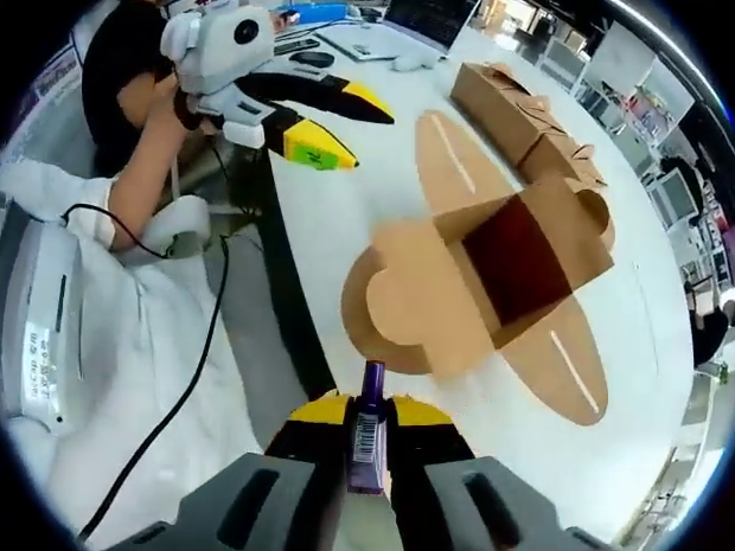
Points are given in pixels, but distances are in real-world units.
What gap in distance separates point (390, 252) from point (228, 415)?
10.75 inches

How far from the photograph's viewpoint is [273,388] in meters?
0.285

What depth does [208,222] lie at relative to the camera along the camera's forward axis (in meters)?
0.378

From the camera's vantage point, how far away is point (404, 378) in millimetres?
200

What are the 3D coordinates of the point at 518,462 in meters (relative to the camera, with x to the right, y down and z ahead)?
(0.162, 0.200, 0.173)

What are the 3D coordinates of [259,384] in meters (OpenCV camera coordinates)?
(-0.140, 0.140, 0.279)

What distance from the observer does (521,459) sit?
0.175 meters

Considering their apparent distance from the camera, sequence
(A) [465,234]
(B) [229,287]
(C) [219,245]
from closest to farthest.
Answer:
(A) [465,234] → (B) [229,287] → (C) [219,245]

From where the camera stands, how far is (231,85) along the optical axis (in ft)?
0.433

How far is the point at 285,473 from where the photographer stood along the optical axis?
0.158 feet

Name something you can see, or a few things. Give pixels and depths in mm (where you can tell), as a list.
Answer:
- closed boxes (523,113): 242 mm
- cable (208,348)
- open box (510,261): 212 mm

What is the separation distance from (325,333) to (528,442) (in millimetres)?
247

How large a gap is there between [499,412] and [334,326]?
18.3 centimetres

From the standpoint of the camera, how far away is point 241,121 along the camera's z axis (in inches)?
5.02

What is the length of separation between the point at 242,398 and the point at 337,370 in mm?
164

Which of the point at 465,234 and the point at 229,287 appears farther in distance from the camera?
the point at 229,287

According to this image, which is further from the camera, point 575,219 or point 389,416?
point 575,219

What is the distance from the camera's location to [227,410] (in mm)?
234
